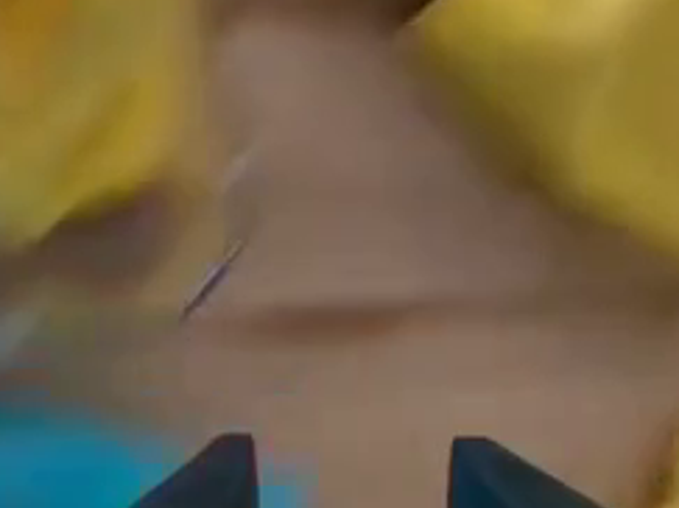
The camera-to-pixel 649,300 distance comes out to 33.7 centimeters.
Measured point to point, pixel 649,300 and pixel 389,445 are 11.0 centimeters apart.
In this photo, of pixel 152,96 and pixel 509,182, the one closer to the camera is pixel 152,96.
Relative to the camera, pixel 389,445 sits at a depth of 31.6 centimeters.
